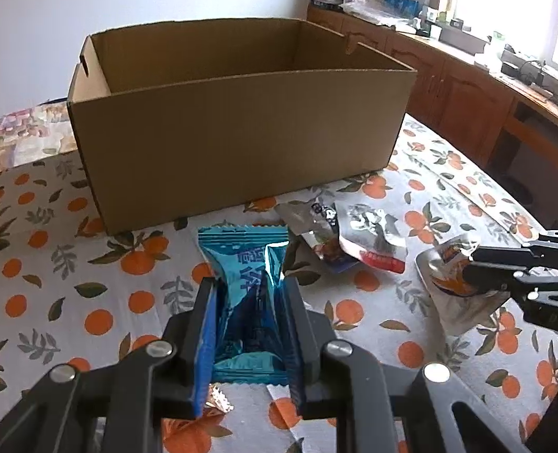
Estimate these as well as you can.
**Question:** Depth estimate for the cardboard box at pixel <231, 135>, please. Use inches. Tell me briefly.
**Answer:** Depth: 8.9 inches.

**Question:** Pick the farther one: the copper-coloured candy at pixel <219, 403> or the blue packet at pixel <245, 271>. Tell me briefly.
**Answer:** Probably the copper-coloured candy.

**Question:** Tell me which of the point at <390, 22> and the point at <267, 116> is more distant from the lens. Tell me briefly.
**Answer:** The point at <390, 22>.

